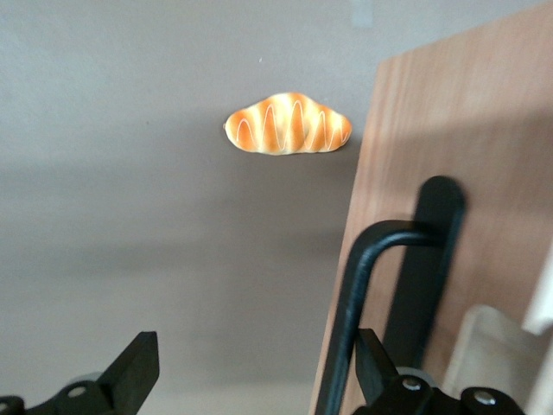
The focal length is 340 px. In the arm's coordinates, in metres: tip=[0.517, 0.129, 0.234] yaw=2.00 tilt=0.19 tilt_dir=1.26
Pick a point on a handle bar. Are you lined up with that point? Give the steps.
Handle bar: pixel (359, 294)
Going straight down, the gripper lands at: (237, 199)
Offset right in the picture ≈ 0.042 m
Offset up in the picture ≈ 0.026 m (measured in the arm's xy plane; from this camera angle, the point appears below the landing spot)
Picture right, in the arm's axes = (cos(yaw), sin(yaw)) = (cos(2.00), sin(2.00)) = (-0.416, 0.909)
Picture up, in the arm's axes = (-sin(yaw), cos(yaw)) = (-0.909, -0.416)
Move = offset right × picture right + offset up × picture up = 0.042 × (-0.416, 0.909) + 0.026 × (-0.909, -0.416) = (-0.041, 0.027) m
New position = tip + move = (0.517, 0.129) + (-0.041, 0.027) = (0.476, 0.156) m
Length of the move = √((-0.041)² + 0.027²) = 0.049 m
Lined up (within 0.02 m)? 0.049 ≥ 0.02, so no
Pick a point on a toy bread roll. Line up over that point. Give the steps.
Toy bread roll: pixel (289, 124)
Going straight down, the gripper lands at: (237, 199)
Offset right in the picture ≈ 0.054 m
Offset up in the picture ≈ 0.084 m
Picture right, in the arm's axes = (cos(yaw), sin(yaw)) = (cos(2.00), sin(2.00)) = (-0.416, 0.909)
Picture up, in the arm's axes = (-sin(yaw), cos(yaw)) = (-0.909, -0.416)
Move = offset right × picture right + offset up × picture up = 0.054 × (-0.416, 0.909) + 0.084 × (-0.909, -0.416) = (-0.099, 0.014) m
New position = tip + move = (0.517, 0.129) + (-0.099, 0.014) = (0.418, 0.143) m
Length of the move = √((-0.099)² + 0.014²) = 0.100 m
Lined up before moving (within 0.02 m)? 0.100 ≥ 0.02, so no
